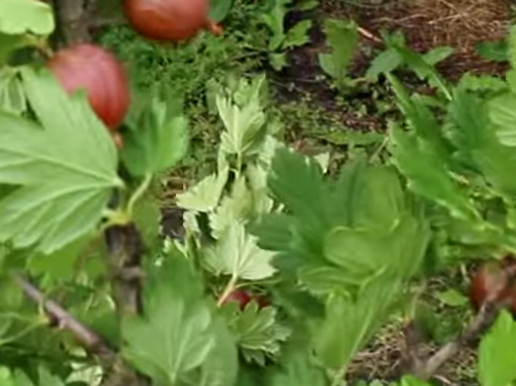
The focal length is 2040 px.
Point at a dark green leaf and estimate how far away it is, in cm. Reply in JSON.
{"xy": [45, 167], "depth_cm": 46.2}
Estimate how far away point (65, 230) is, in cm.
46.5
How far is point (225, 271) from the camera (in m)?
0.619
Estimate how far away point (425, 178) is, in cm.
51.4
